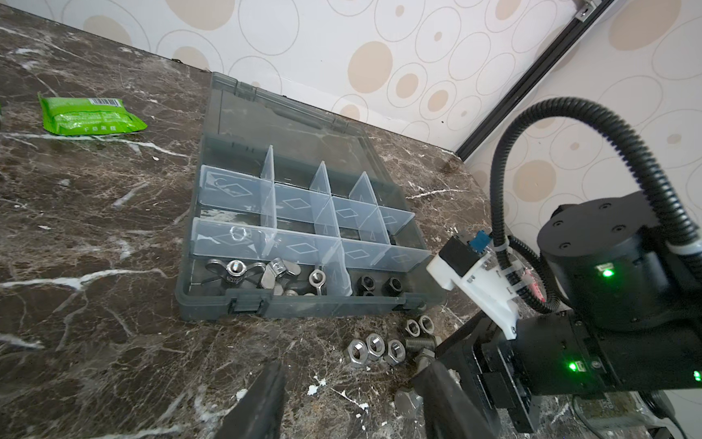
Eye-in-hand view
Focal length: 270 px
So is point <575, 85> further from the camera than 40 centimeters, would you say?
yes

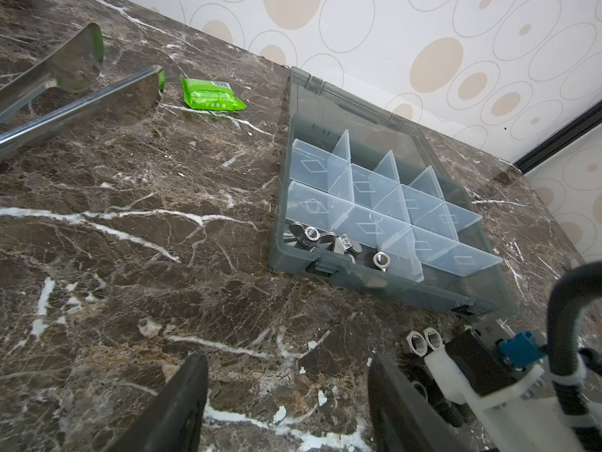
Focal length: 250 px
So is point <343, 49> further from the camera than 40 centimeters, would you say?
yes

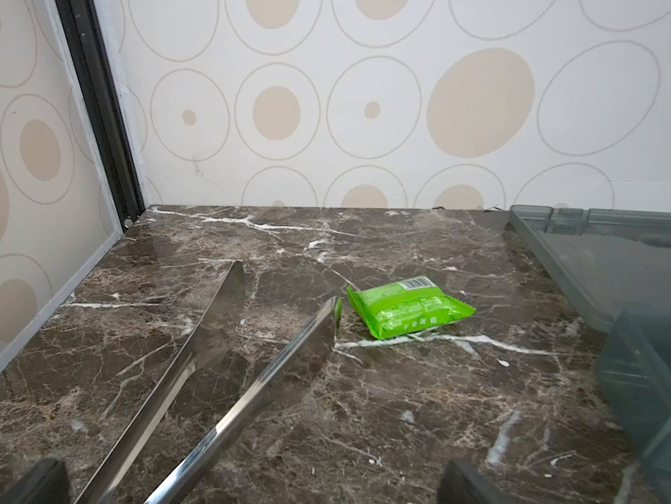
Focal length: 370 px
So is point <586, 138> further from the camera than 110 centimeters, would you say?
no

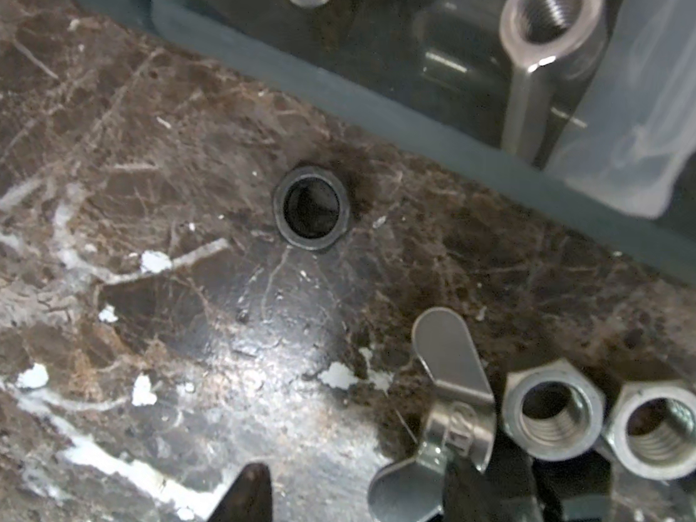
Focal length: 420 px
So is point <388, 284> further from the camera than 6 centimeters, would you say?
yes

